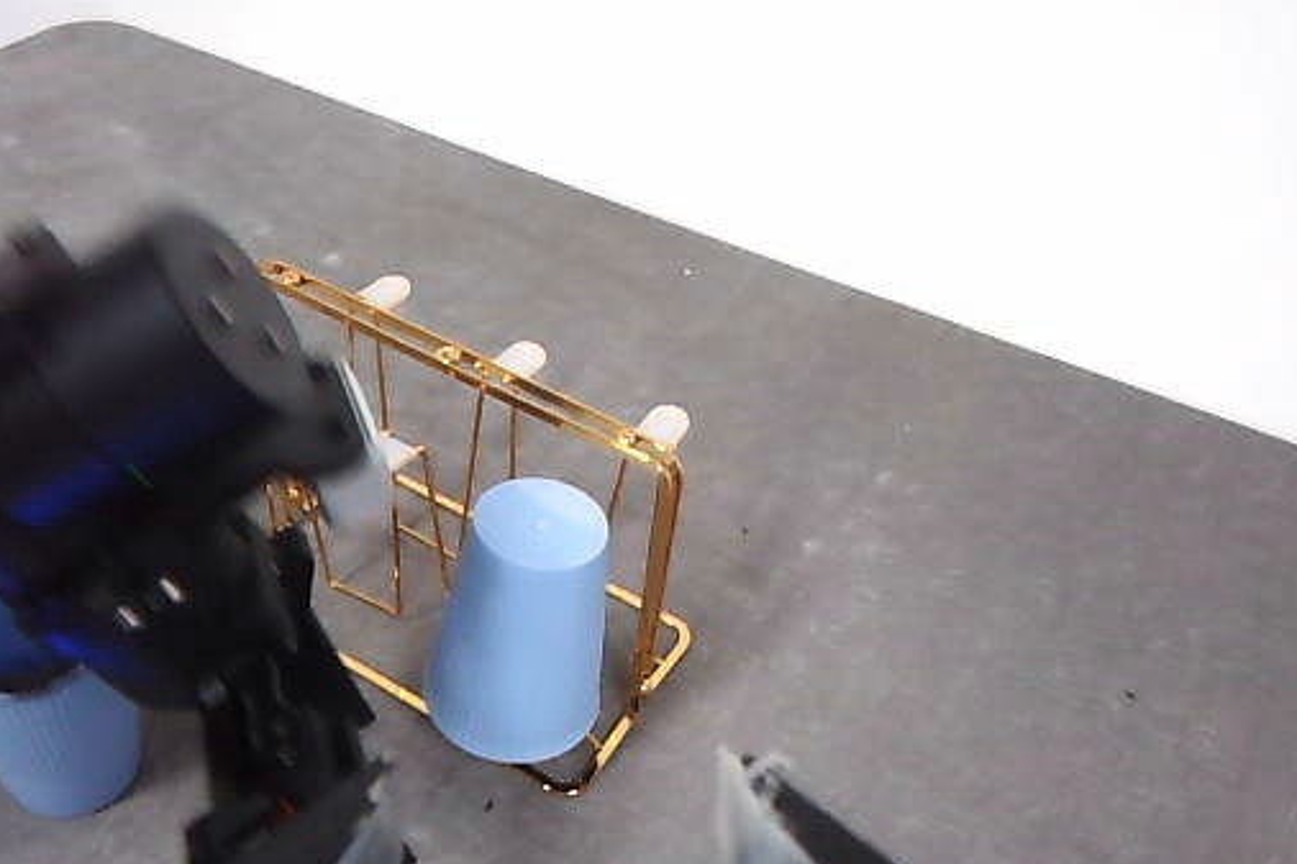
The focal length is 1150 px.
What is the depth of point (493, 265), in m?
0.829
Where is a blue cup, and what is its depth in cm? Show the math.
Pixel: (516, 667)
Edge pixels: (444, 614), (602, 626)
Size in the image = sqrt((602 - 444)**2 + (626 - 614)**2) = 158 px
True size ~ 6.6 cm
Depth = focal length * true size / size in the image = 1150 * 6.6 / 158 = 48.0 cm
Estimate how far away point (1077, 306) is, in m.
0.790
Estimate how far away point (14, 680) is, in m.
0.438
